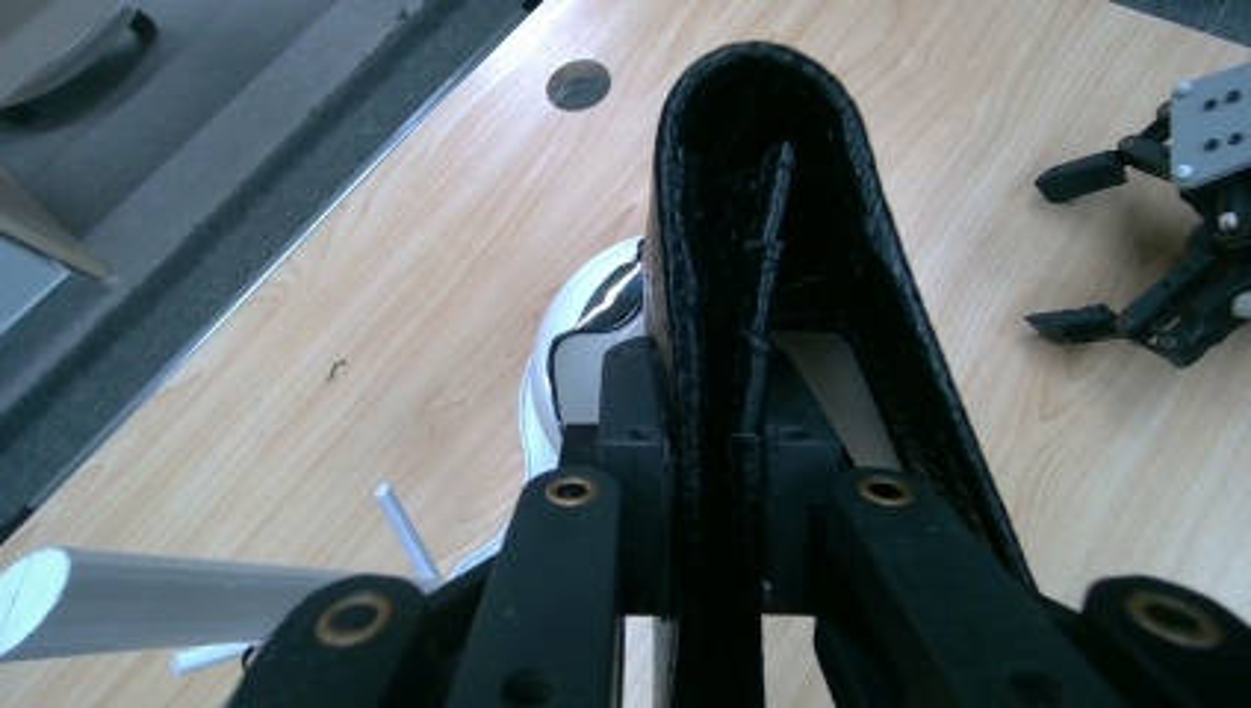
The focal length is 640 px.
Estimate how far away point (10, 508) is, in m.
1.09
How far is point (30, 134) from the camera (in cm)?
142.5
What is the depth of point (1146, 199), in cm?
38.0
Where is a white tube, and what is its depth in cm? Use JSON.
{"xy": [131, 600], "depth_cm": 13.2}
